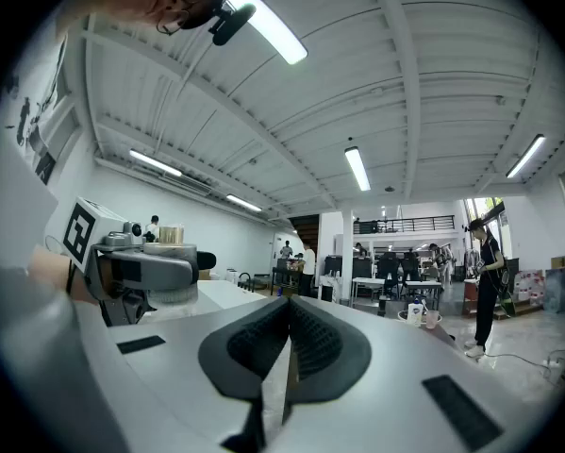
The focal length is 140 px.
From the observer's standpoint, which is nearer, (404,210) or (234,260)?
(234,260)

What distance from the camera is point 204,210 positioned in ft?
15.631

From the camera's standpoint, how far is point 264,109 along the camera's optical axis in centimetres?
169.6

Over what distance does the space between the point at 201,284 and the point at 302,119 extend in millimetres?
3100

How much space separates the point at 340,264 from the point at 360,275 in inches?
26.09

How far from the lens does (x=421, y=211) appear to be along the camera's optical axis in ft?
21.912

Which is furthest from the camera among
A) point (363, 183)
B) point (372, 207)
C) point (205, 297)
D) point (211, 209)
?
point (211, 209)

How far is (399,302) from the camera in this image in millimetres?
2755

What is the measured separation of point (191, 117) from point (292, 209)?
4.204m

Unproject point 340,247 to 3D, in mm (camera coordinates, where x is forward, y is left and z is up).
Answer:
(5352, -2263, -848)

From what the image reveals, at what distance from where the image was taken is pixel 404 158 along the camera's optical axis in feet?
6.618

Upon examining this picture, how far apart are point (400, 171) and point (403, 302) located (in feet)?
10.450

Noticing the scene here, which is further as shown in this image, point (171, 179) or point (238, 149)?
point (171, 179)

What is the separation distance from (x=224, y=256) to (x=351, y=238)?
4507 millimetres

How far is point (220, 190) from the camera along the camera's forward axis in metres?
4.335

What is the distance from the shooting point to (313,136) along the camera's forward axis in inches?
81.61

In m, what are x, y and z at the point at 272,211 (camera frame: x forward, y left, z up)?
(5.779, 0.425, 0.595)

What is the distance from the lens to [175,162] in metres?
3.056

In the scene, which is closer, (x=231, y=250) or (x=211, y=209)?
(x=211, y=209)

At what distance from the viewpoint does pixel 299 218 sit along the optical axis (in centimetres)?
565.0

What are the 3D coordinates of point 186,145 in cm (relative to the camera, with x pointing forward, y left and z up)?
(249.6, 207.8, 170.9)

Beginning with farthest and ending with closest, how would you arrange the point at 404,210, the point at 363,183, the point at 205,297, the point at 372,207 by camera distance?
the point at 404,210
the point at 372,207
the point at 363,183
the point at 205,297

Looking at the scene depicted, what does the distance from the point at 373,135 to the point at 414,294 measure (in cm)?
393.3
